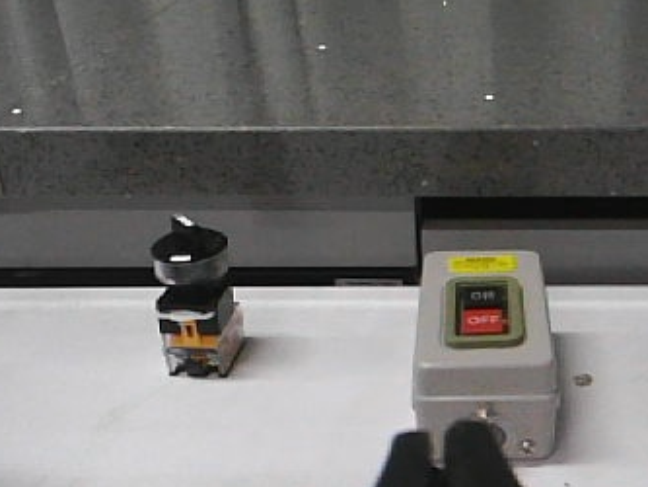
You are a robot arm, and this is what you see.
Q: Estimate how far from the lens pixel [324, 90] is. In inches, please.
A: Approximately 22.3 inches
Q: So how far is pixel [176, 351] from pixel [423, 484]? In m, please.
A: Approximately 0.384 metres
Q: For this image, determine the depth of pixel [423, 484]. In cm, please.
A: Approximately 9.5 centimetres
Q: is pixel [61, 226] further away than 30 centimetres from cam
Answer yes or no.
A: Yes
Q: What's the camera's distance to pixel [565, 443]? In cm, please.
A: Approximately 40.5 centimetres
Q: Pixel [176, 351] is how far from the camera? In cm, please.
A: Approximately 47.0 centimetres
